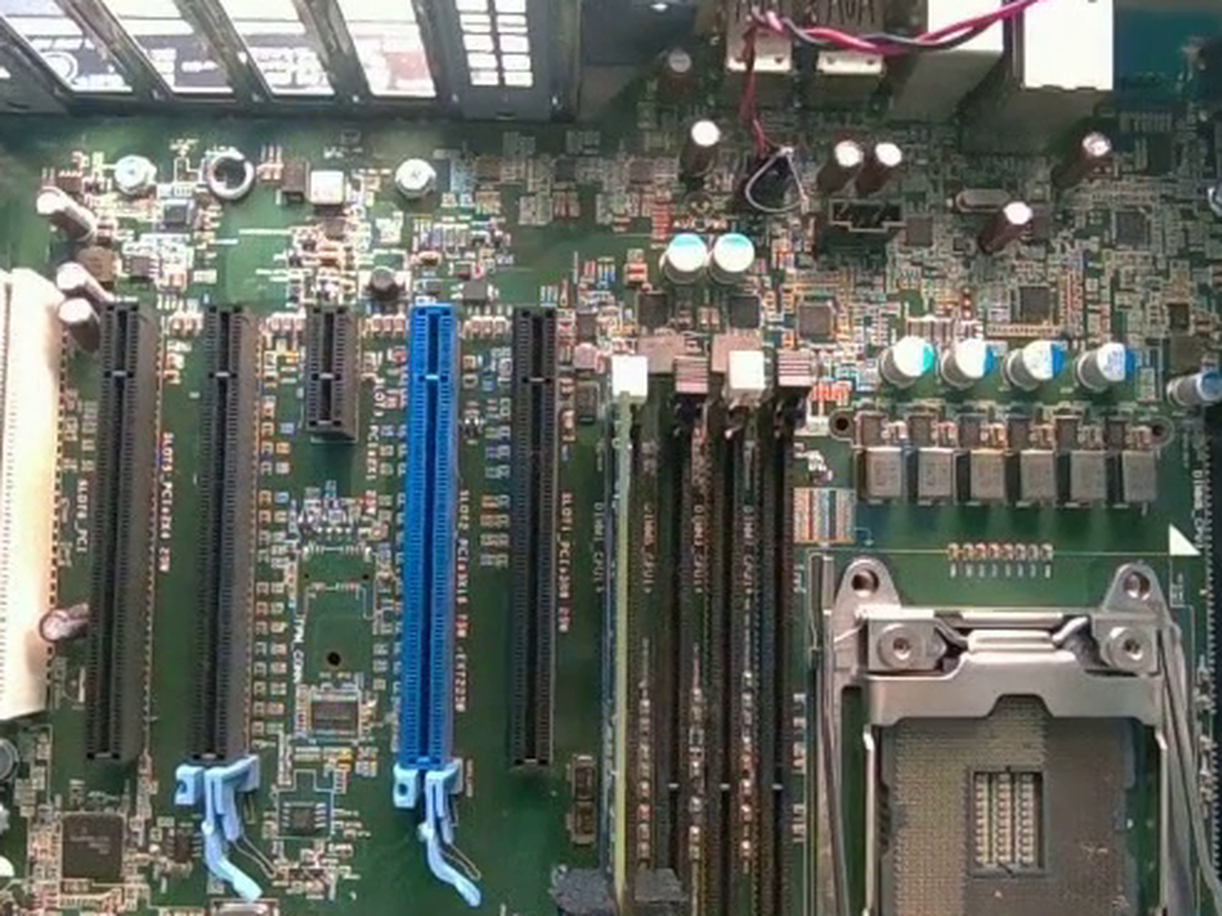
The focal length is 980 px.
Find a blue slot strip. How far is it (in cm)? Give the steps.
Location: (434, 536)
Opposite edges: (417, 305), (438, 879)
Apparent size = √((438 - 417)² + (879 - 305)²) = 574 px
Actual size ≈ 11.0 cm
Depth = focal length · actual size / apparent size = 980 · 11.0 / 574 = 18.8 cm
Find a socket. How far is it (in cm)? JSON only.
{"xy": [1016, 800], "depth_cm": 19.4}
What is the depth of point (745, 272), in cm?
19.7
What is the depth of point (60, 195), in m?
0.193
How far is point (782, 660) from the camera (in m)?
0.196
